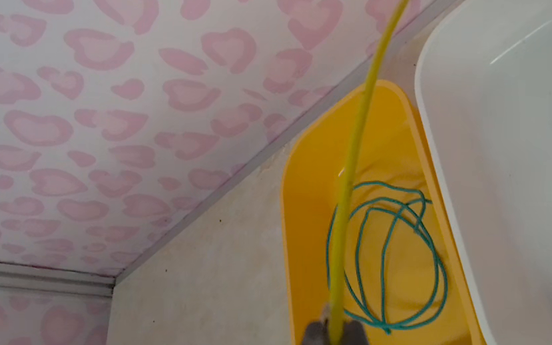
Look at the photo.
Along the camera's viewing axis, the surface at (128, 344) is 807 millimeters out.
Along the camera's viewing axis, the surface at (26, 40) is 473 millimeters out.
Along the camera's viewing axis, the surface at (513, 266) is 291 millimeters out.
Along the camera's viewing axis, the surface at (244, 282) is 580 millimeters out.
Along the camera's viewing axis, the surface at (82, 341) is 941 millimeters out.
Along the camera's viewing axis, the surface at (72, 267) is 926 millimeters out.
